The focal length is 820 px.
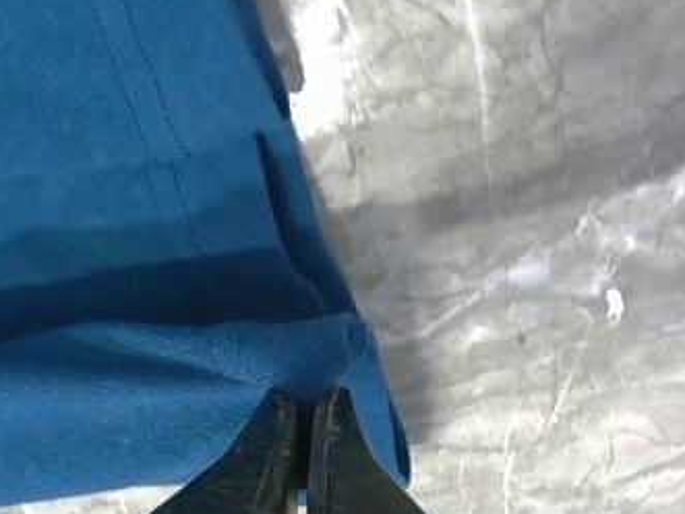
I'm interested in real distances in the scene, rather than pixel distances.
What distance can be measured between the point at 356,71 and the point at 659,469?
125mm

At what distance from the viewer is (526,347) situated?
0.181m

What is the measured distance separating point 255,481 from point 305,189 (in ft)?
0.252

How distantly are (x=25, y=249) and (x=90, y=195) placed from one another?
0.024 metres

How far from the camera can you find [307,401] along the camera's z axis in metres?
0.133

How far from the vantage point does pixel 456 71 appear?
5.68 inches

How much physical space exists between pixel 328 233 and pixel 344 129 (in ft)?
0.080

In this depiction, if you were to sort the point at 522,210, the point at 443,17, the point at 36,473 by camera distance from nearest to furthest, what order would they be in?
the point at 443,17
the point at 522,210
the point at 36,473

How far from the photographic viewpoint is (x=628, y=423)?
0.190 m

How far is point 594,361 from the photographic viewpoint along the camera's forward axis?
7.10 inches

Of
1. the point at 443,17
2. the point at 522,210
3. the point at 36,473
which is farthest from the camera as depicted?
the point at 36,473

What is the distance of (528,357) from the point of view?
0.598 ft

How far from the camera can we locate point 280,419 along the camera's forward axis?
0.121 metres

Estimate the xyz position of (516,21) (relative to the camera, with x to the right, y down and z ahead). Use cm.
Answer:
(2.9, -3.9, 13.8)

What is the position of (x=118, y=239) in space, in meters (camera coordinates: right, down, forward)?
(-0.047, -0.004, 0.173)

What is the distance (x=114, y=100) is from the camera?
0.501 ft

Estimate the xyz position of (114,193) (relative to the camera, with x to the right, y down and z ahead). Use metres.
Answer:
(-0.046, -0.013, 0.166)

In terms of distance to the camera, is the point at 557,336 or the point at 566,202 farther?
the point at 557,336

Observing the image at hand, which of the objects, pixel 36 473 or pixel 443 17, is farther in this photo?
pixel 36 473

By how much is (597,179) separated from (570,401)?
0.060 meters

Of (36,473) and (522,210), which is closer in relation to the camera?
(522,210)

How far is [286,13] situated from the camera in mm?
142
